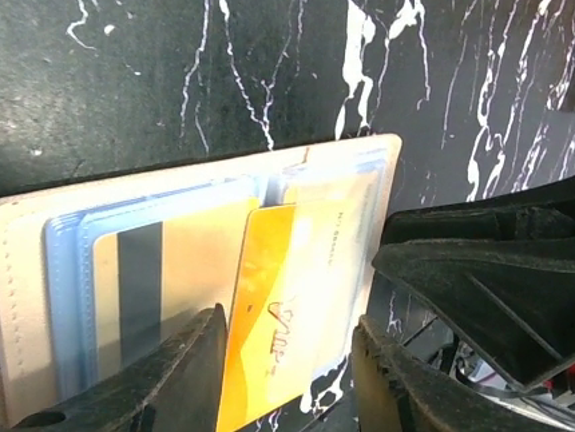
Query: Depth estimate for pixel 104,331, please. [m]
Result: Close to 0.128 m.
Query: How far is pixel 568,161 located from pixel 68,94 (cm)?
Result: Straight line: 53.0 cm.
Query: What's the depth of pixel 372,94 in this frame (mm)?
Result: Its depth is about 200 mm.
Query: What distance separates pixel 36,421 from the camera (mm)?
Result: 71 mm.
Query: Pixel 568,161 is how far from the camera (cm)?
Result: I'd estimate 52.6 cm.
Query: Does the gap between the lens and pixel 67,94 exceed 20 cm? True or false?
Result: False.
